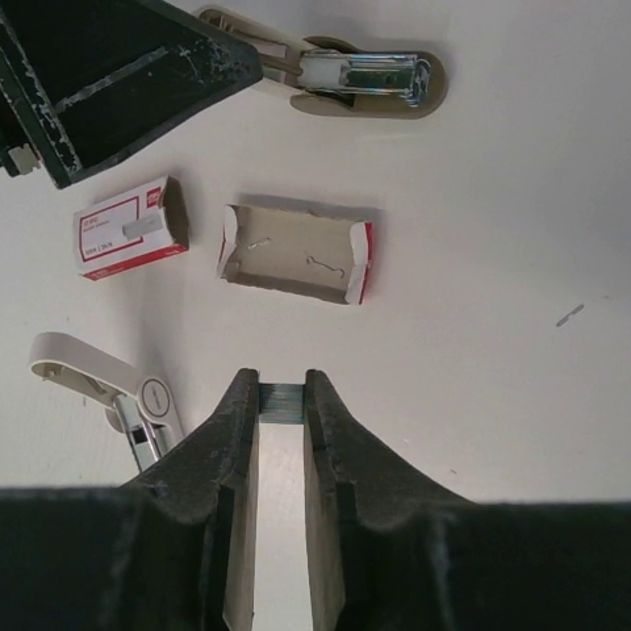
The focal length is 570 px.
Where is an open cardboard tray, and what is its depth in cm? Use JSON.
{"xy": [297, 253], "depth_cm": 27.2}
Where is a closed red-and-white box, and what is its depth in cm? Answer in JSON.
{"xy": [132, 229], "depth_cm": 29.5}
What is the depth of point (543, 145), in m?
0.224
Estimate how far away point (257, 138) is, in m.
0.280
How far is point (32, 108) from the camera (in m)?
0.163
